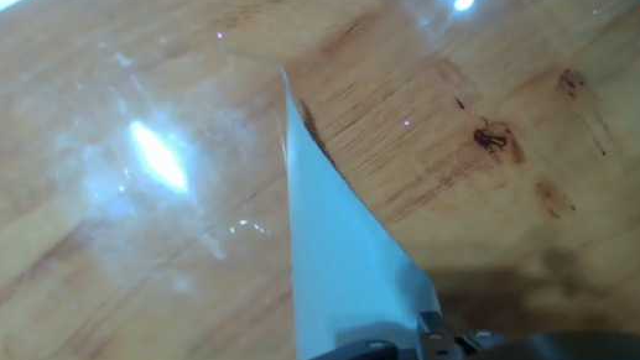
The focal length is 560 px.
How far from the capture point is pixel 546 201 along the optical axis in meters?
0.563

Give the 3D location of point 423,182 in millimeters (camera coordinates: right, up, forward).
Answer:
(103, -2, 551)

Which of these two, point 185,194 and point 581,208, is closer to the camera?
point 185,194

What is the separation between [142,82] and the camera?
52.9 cm

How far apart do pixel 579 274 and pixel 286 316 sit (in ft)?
0.991

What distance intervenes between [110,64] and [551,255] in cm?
46.6

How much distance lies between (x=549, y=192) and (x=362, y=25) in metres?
0.253

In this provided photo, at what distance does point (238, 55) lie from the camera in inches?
21.24

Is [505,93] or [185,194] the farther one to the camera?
[505,93]

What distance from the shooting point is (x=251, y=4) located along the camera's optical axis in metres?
0.543

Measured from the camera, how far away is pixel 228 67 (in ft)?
1.765

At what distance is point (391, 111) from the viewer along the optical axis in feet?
1.809

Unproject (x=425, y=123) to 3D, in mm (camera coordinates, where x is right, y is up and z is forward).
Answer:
(105, 57, 554)

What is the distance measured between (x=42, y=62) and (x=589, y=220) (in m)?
0.549

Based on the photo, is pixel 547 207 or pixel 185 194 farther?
pixel 547 207

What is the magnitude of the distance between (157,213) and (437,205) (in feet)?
0.880

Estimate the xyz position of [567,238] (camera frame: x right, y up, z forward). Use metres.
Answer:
(0.254, -0.060, 0.563)

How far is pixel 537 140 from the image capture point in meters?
0.565

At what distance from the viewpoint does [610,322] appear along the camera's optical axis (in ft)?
1.853

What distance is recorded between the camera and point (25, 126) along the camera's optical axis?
0.517 m

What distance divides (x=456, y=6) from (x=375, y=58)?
9.9cm
